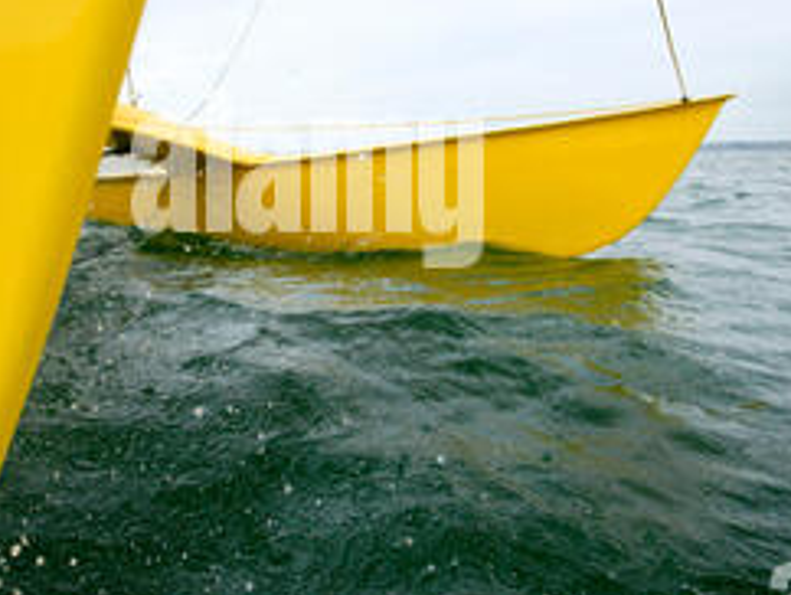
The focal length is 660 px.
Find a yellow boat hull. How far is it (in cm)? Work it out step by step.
Position in the image: (423, 191)
Opposite edges: (89, 210), (691, 158)
Size in pixels = sqrt((691 - 89)^2 + (210 - 158)^2) = 604 px
Actual size: about 400.0 cm
Depth = focal length * actual size / size in pixels = 660 * 400.0 / 604 = 437.1 cm
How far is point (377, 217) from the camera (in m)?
4.493
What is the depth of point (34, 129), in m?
1.663
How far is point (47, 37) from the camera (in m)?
1.658
